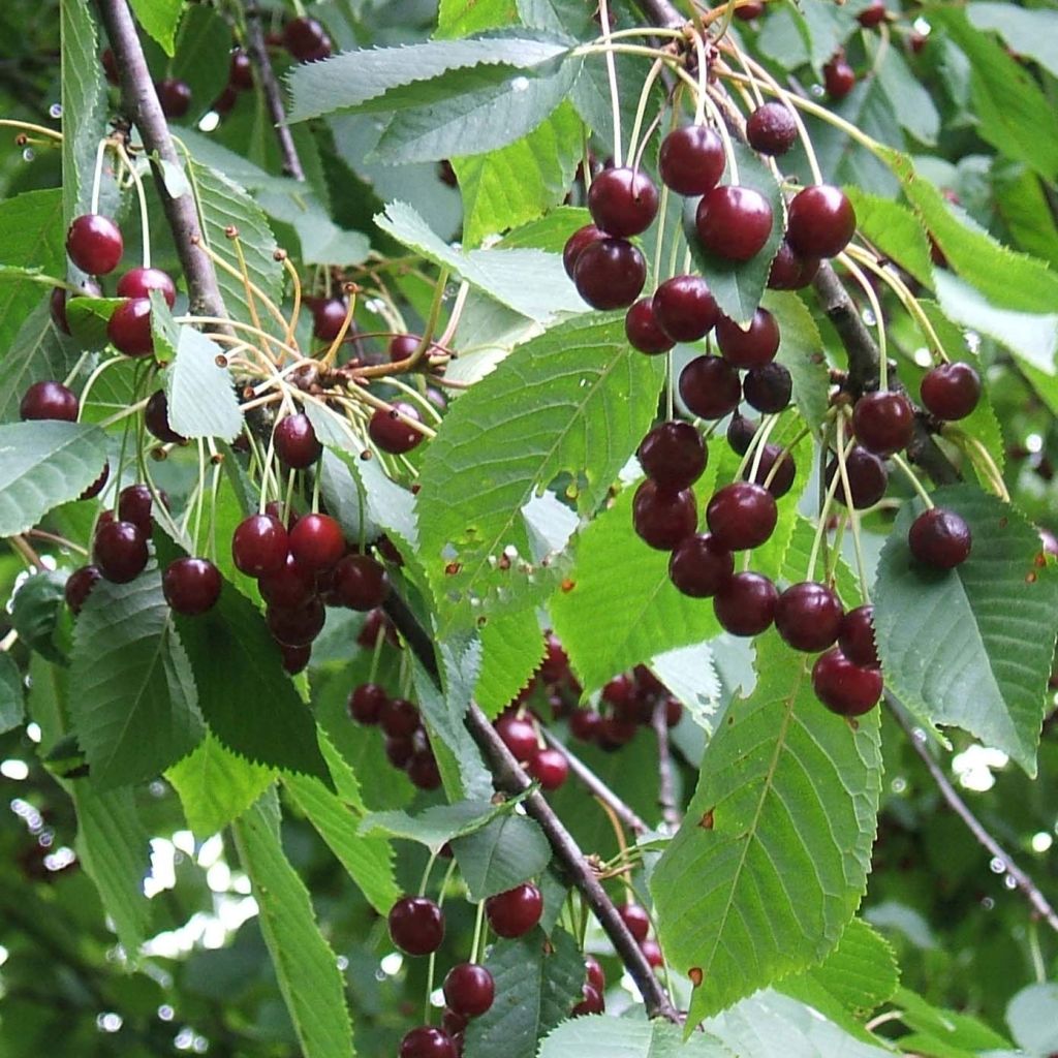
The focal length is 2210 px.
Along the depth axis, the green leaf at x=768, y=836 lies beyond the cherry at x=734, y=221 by 8.8 cm.
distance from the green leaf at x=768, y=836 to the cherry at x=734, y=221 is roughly 16.4 cm
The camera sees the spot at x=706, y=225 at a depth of 45.5 cm.
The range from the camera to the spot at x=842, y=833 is 53.0 cm.
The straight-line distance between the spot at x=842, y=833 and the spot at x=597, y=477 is 10.3 cm.
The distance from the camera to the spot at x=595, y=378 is 52.5 cm.
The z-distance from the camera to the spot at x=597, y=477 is 53.4 cm.
